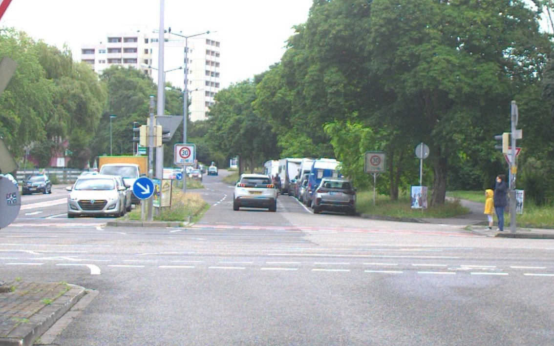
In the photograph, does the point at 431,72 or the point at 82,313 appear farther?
the point at 431,72

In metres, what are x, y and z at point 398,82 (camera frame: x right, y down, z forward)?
(5.08, -3.75, 70.33)

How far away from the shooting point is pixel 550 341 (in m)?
15.0

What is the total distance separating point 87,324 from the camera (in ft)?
51.6

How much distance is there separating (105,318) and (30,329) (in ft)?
5.91

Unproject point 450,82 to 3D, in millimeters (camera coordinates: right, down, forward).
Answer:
(6573, -3410, 64051)

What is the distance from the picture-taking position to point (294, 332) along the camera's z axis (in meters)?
15.3

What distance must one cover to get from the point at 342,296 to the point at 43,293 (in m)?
3.30

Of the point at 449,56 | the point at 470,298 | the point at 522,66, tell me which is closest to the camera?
the point at 470,298

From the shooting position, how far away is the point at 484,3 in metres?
65.2

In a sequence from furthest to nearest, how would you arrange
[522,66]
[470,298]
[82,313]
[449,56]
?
[522,66], [449,56], [470,298], [82,313]

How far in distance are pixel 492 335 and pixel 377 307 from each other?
230 cm

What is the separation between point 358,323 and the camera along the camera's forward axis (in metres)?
16.1

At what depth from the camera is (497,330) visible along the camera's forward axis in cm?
1574

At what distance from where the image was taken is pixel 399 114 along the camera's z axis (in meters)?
67.9

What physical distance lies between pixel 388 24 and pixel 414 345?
168ft

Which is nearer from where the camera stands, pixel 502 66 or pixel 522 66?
pixel 502 66

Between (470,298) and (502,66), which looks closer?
(470,298)

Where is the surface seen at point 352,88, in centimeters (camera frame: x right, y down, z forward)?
(303, -334, 6685)

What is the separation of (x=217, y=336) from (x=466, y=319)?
2.92m

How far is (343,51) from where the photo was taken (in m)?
67.2

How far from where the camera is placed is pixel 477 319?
16.6 meters

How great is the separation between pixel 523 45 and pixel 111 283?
47300 mm
